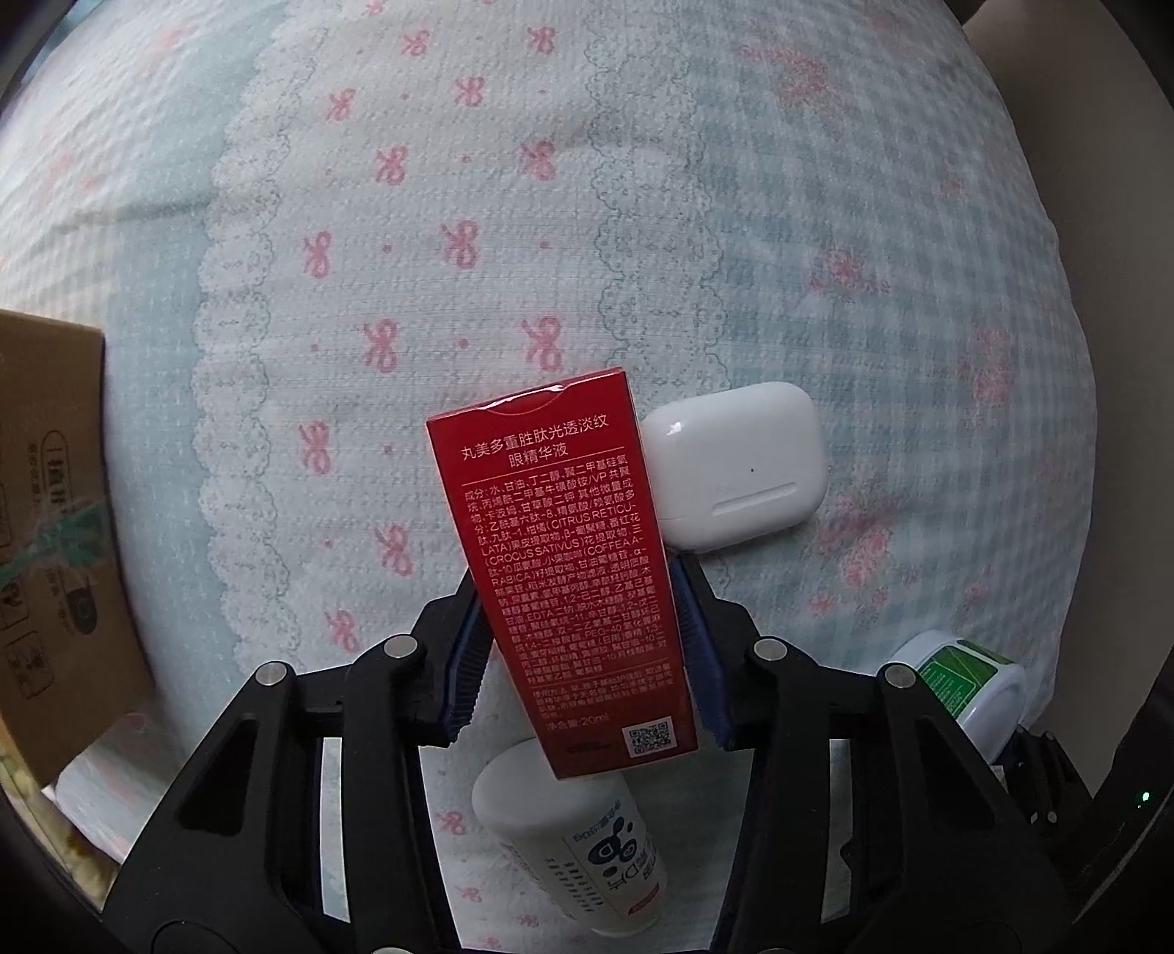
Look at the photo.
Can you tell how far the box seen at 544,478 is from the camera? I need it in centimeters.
That's 8.8 centimeters.
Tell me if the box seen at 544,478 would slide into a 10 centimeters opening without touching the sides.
Yes.
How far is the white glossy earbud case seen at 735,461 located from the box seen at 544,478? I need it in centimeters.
Around 5.5 centimeters.
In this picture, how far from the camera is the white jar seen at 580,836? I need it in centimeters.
9.4 centimeters.
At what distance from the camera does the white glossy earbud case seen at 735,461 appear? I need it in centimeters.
The camera is 11.6 centimeters from the white glossy earbud case seen at 735,461.
